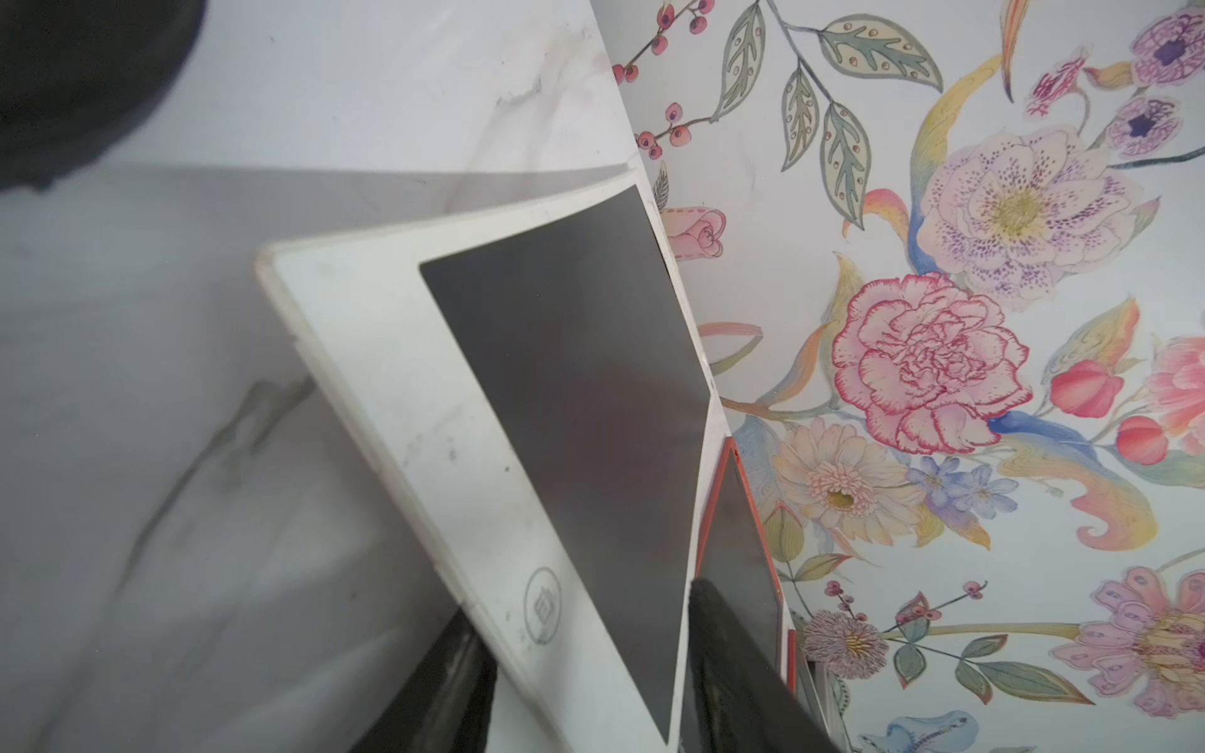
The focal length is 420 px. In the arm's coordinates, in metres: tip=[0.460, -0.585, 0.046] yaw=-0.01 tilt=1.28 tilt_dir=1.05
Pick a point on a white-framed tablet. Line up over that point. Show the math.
White-framed tablet: at (561, 404)
Spot straight below the gripper: (580, 606)
Gap right in the image ≈ -0.007 m
Gap up in the image ≈ 0.045 m
Image right, in the arm's axes = (cos(yaw), sin(yaw)) = (cos(-0.01), sin(-0.01)) = (1.000, -0.010)
Image up, in the arm's axes = (-sin(yaw), cos(yaw)) = (0.010, 1.000)
Move = gap right × image right + gap up × image up = -0.007 × (1.000, -0.010) + 0.045 × (0.010, 1.000) = (-0.007, 0.045) m
Goal = tip + move = (0.460, -0.585) + (-0.007, 0.045) = (0.453, -0.540) m
Length of the move = √((-0.007)² + 0.045²) = 0.046 m
Lined up already (within 0.02 m)? 0.046 ≥ 0.02, so no
